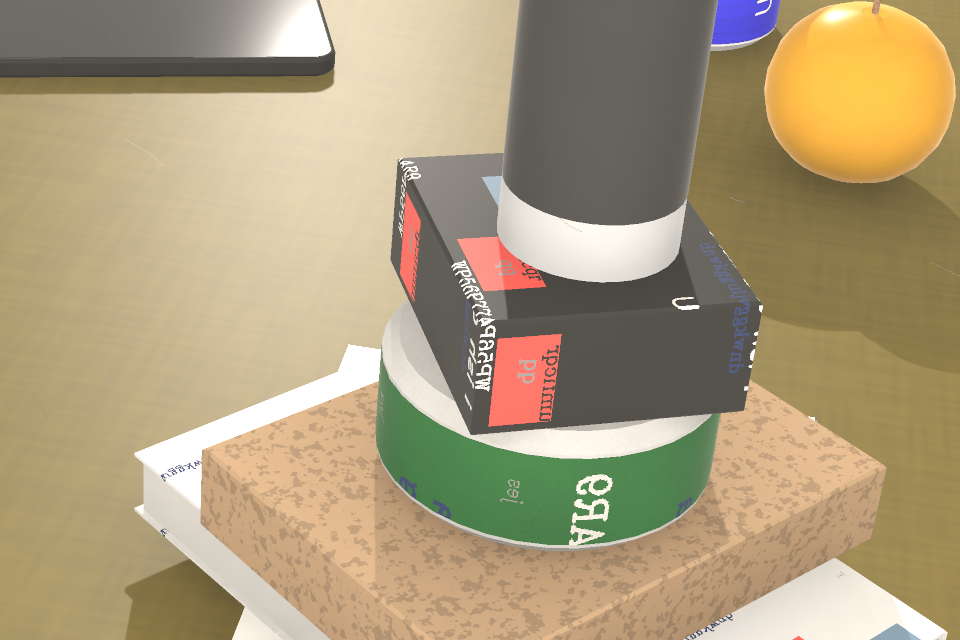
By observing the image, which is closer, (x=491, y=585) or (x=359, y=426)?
(x=491, y=585)

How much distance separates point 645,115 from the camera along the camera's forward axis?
46.6 cm

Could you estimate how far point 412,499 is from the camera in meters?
0.51

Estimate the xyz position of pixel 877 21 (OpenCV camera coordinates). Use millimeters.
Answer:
(144, -108, 773)

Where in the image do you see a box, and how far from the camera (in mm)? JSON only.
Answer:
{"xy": [559, 327], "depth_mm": 475}

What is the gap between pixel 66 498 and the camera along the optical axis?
0.60 meters

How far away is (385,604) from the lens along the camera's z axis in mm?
487

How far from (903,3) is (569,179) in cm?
52.3

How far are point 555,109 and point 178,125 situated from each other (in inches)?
13.90

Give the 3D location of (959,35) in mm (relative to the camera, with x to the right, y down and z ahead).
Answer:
(210, -124, 932)

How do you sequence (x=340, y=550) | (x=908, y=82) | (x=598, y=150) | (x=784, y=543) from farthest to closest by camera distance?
(x=908, y=82) > (x=784, y=543) > (x=340, y=550) > (x=598, y=150)

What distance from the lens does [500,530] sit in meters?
0.50

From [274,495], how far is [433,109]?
1.095 ft

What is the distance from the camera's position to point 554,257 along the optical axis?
19.15 inches

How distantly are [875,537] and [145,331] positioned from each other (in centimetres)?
23.5

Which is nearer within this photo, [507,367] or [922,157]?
[507,367]

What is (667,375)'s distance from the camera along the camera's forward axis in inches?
19.30

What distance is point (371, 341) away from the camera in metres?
0.68
